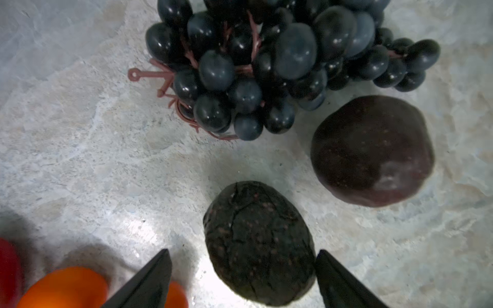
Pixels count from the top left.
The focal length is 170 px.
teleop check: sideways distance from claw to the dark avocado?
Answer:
Roughly 0.008 m right for the dark avocado.
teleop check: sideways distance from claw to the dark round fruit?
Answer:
Roughly 0.063 m right for the dark round fruit.
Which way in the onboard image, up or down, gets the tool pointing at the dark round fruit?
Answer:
Should be up.
